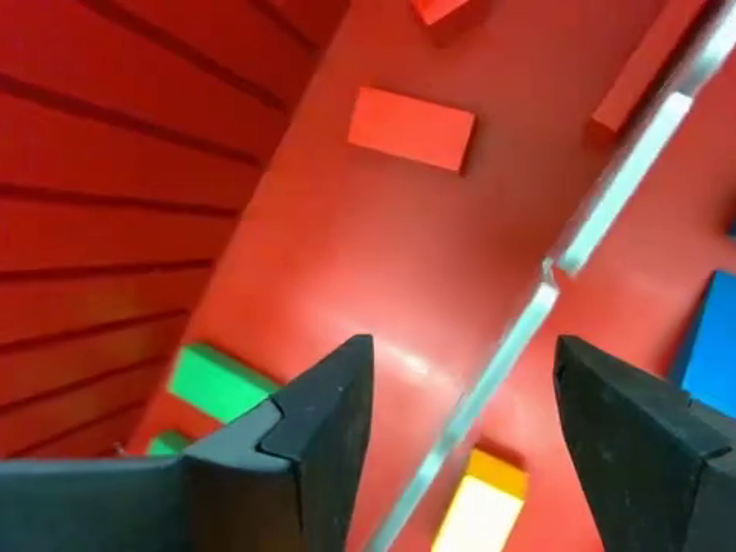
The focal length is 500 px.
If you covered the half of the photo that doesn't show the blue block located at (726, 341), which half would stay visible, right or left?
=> Right
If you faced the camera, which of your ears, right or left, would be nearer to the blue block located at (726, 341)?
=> Left
